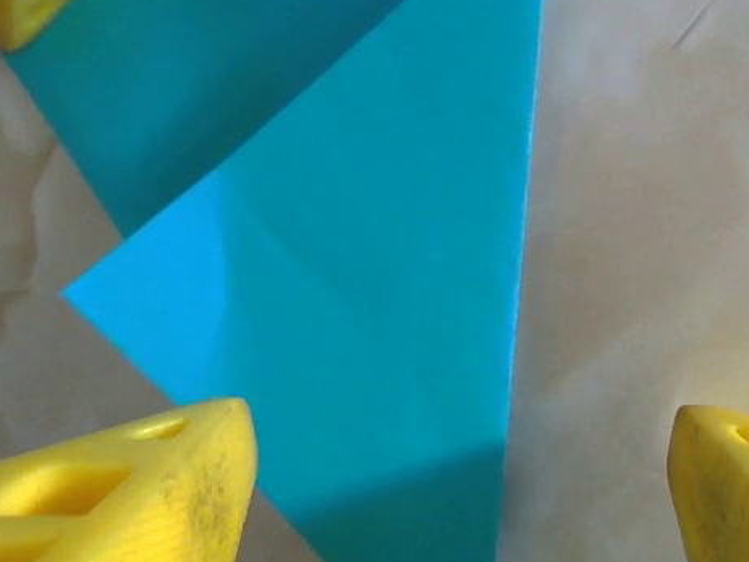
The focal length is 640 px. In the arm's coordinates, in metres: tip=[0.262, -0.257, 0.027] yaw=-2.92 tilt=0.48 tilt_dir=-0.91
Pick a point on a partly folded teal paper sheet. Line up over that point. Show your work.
Partly folded teal paper sheet: pixel (371, 279)
Going straight down, the gripper lands at: (470, 421)
Gap right in the image ~ -0.015 m
Gap up in the image ~ 0.023 m
Image right, in the arm's axes = (cos(yaw), sin(yaw)) = (cos(-2.92), sin(-2.92)) = (-0.976, -0.220)
Image up, in the arm's axes = (-sin(yaw), cos(yaw)) = (0.220, -0.976)
Move = gap right * image right + gap up * image up = -0.015 * (-0.976, -0.220) + 0.023 * (0.220, -0.976) = (0.020, -0.019) m
New position = tip + move = (0.262, -0.257) + (0.020, -0.019) = (0.282, -0.276) m
Distance to move = sqrt(0.020**2 + (-0.019)**2) = 0.028 m
Lined up already (within 0.02 m)? 0.028 >= 0.02, so no
